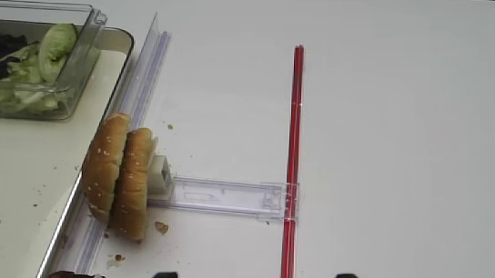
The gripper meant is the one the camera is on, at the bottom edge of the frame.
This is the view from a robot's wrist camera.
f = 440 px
Q: Can you see if the tray @ column 21, row 163 is left of the fingertips? Write 1 for yes and 0 for no.
A: 1
Q: Distance from the jaw tips to the tray @ column 21, row 163 along the approach axis? Answer in cm.
A: 28.7 centimeters.
